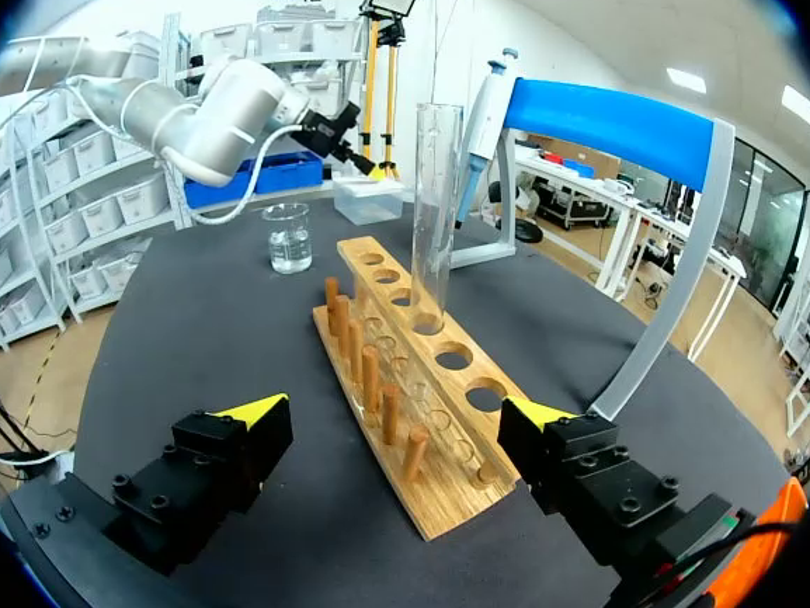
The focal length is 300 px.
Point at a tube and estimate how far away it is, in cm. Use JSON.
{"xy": [435, 200], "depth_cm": 12.8}
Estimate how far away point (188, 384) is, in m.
0.219
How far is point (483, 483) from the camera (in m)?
0.147
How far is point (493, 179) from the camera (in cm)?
277.9
